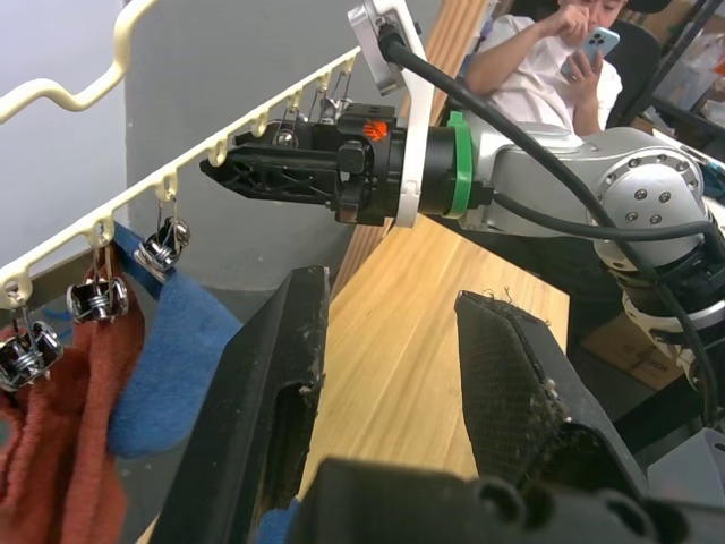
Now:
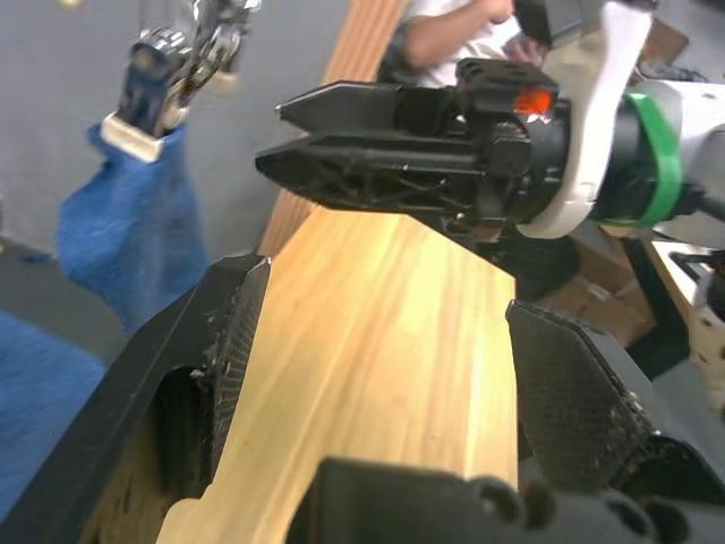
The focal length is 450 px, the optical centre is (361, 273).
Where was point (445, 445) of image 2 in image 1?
hidden
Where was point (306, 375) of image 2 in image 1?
[376, 369]
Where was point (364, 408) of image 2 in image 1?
[423, 397]
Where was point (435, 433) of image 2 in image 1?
hidden
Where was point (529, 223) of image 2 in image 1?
moved
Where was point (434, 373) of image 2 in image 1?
hidden
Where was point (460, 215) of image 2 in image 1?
moved
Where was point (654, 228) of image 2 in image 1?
moved
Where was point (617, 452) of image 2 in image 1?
on the gripper
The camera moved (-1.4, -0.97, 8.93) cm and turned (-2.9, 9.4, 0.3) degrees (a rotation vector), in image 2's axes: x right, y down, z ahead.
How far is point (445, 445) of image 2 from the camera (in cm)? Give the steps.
In image 1: hidden, so can't triangulate
Depth ≈ 36.4 cm
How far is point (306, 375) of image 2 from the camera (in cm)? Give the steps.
In image 1: (376, 369)
Lens distortion: small
With the camera's turn undone = (376, 369) rotated by (2.9, -9.4, -0.3) degrees = (302, 346)
Parallax in y = 346 - 375 = -29 px
Pixels from centre = 346 - 273 = 73 px
Depth = (focal length * move down - pixels from centre * move ahead) / parallax = (450 * (-0.97) - 73 * 8.93) / (-29) = (-436.5 - 651.89) / (-29) = -1088.39 / (-29) = 37.5 cm
